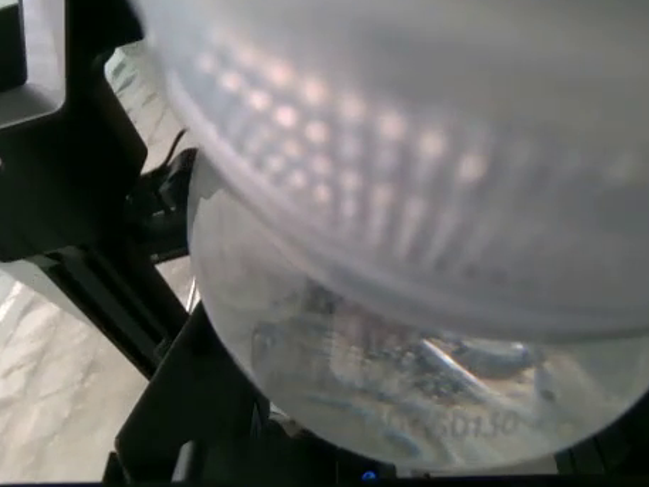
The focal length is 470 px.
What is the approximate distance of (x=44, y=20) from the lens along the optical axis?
0.559 feet

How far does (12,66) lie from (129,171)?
0.063 m

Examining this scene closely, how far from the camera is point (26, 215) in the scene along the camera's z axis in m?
0.220

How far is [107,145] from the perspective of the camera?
0.215 m

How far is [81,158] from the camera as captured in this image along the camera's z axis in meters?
0.207

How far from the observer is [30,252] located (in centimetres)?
23.8

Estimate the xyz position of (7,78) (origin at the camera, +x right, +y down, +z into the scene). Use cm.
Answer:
(-12.4, -6.5, 18.8)

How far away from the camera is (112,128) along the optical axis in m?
0.214

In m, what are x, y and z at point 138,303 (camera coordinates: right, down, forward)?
(-0.110, 0.035, 0.282)

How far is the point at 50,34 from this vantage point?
173 millimetres

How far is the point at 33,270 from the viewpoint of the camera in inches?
9.91

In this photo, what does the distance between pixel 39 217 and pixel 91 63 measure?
0.260 feet

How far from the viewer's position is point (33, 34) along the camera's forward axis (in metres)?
0.174

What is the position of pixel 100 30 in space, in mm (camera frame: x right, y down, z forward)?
(-88, -84, 186)
